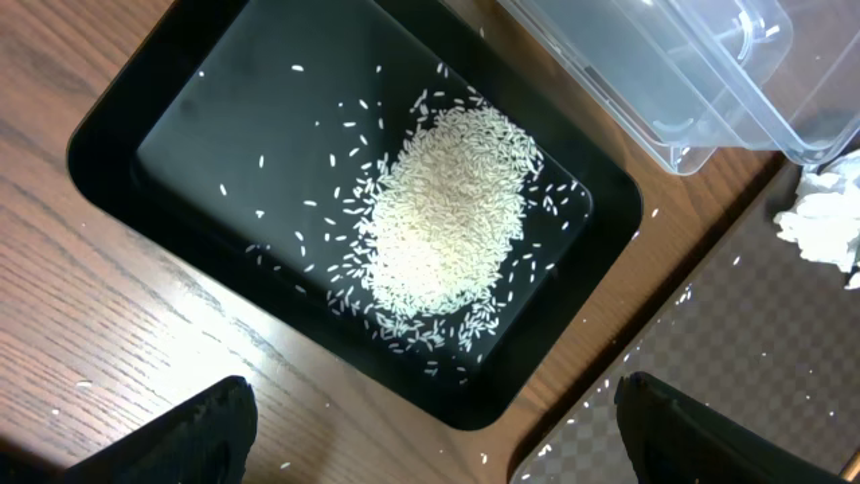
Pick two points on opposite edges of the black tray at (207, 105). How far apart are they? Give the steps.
Actual size ≈ 27.5 cm
Edge pixels: (153, 32), (584, 302)
Size in the image = √((584 − 153)² + (302 − 32)²) = 509 px
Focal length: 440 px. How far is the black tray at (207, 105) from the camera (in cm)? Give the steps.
Depth = focal length × actual size / size in the image = 440 × 27.5 / 509 = 23.8 cm
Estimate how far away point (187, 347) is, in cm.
26.5
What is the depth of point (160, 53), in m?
0.213
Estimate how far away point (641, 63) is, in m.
0.247
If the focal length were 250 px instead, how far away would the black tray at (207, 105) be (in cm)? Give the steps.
Depth = focal length × actual size / size in the image = 250 × 27.5 / 509 = 13.5 cm
